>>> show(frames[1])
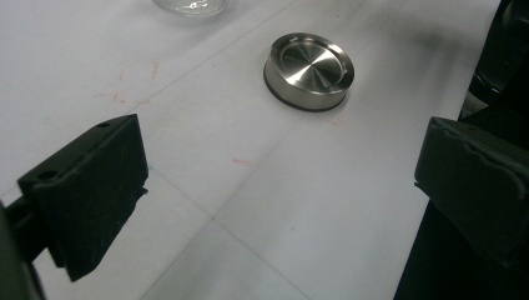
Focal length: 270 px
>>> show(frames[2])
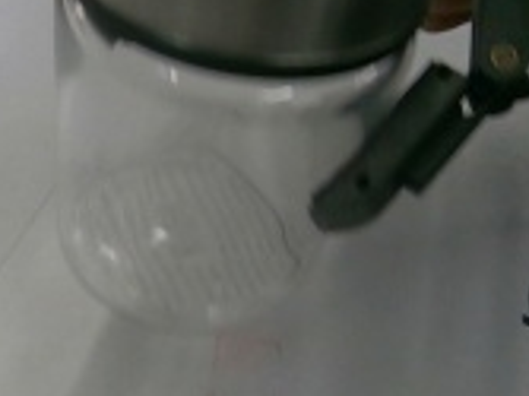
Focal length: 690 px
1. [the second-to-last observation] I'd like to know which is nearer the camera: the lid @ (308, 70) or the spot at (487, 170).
It's the spot at (487, 170).
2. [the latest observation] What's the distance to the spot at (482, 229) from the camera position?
Maybe 12.5 in.
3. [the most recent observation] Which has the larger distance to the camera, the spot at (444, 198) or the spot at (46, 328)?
The more distant is the spot at (444, 198).
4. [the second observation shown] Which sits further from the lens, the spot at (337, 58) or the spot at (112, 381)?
The spot at (112, 381), by depth.
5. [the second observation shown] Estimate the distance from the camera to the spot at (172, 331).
The camera is 9.8 in from the spot at (172, 331).
